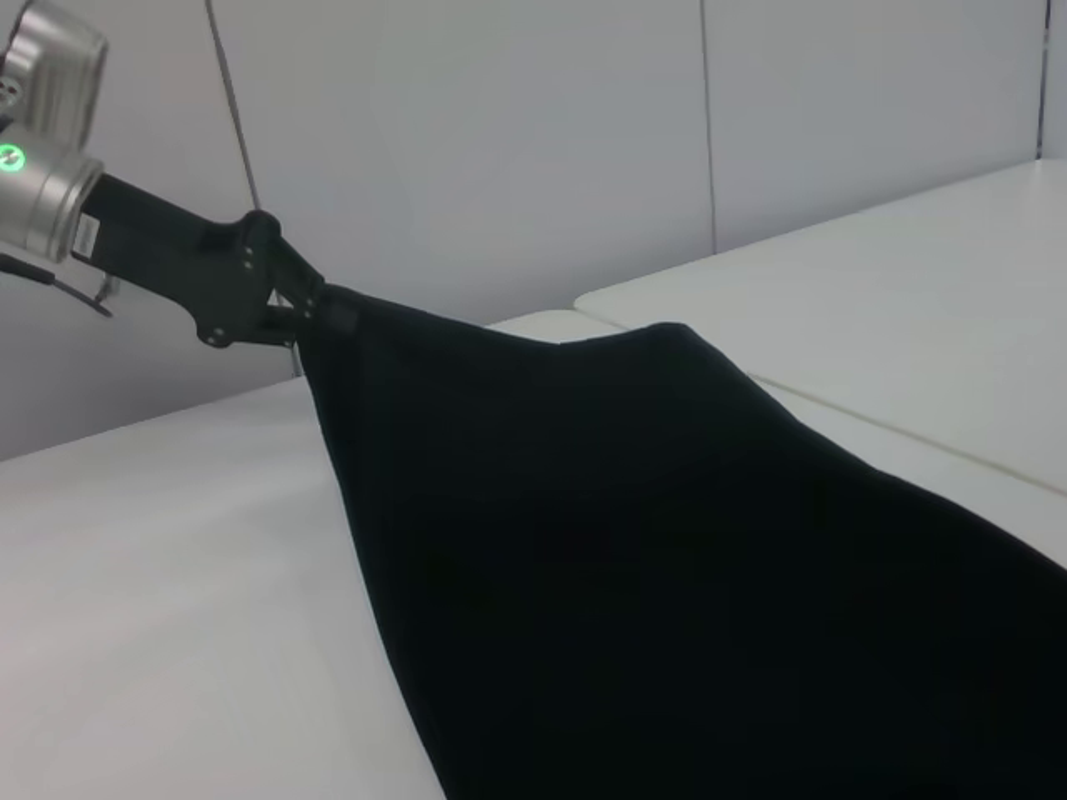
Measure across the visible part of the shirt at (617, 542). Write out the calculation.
Actual span ≈ 28.9 cm
Edge pixels: (354, 542), (1021, 542)
Span in the image = 1021 - 354 = 667 px
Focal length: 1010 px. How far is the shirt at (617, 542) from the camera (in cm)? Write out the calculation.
Depth = focal length × actual span / span in the image = 1010 × 28.9 / 667 = 43.8 cm
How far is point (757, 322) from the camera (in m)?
0.713
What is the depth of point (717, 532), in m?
0.441
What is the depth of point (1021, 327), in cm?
63.5
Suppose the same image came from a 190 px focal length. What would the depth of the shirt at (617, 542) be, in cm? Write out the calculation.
Depth = focal length × actual span / span in the image = 190 × 28.9 / 667 = 8.2 cm
